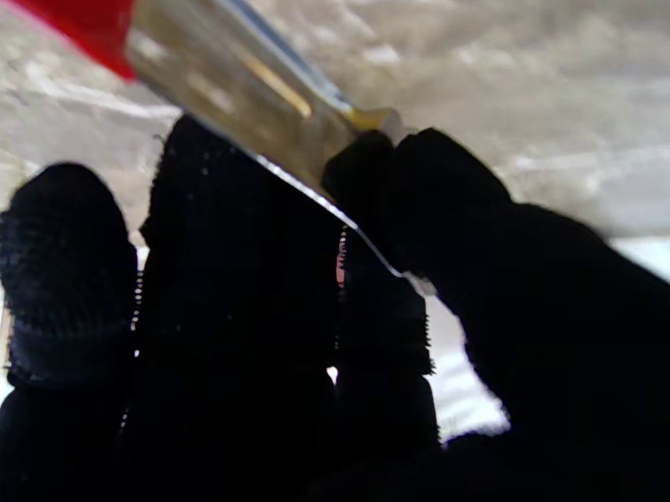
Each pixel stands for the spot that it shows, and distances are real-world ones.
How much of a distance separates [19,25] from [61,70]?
21 mm

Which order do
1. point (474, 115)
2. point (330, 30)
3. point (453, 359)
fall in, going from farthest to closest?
1. point (453, 359)
2. point (474, 115)
3. point (330, 30)

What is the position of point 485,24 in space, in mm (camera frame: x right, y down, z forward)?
(37, -58, 117)

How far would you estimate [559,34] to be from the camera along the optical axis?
4.87 inches

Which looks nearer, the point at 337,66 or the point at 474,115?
the point at 337,66

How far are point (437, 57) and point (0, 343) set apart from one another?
25.99 inches

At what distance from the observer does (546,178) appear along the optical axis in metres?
0.25

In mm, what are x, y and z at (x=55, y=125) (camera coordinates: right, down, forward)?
(-107, -49, 155)

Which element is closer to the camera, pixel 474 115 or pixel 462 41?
pixel 462 41

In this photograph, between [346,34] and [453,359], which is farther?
[453,359]

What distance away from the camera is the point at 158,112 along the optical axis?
0.490ft

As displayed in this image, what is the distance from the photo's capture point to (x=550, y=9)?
0.11m

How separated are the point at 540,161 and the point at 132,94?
0.18 meters

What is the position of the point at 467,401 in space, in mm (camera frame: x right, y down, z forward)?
(132, 153, 469)

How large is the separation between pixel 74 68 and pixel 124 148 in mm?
62

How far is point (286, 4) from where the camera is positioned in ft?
0.34

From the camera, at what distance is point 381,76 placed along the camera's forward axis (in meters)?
0.14

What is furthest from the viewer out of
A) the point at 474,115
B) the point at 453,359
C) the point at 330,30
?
the point at 453,359

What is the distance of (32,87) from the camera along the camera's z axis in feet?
0.42

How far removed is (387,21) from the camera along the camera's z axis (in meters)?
0.11

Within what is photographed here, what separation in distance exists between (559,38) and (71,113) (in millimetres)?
155

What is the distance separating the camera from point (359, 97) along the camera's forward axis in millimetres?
148
